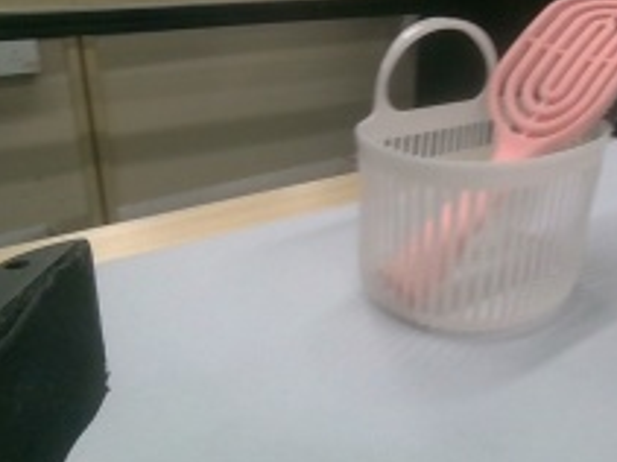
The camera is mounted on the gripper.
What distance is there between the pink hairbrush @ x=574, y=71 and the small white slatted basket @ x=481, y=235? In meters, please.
0.123 meters.
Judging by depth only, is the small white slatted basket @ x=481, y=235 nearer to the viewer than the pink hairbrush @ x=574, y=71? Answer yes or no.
Yes.
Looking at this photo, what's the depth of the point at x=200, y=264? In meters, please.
0.379 meters.
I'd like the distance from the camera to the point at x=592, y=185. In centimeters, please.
30.6 centimeters.
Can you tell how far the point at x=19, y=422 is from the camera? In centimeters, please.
7.2 centimeters.
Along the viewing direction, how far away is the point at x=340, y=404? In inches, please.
10.6 inches.
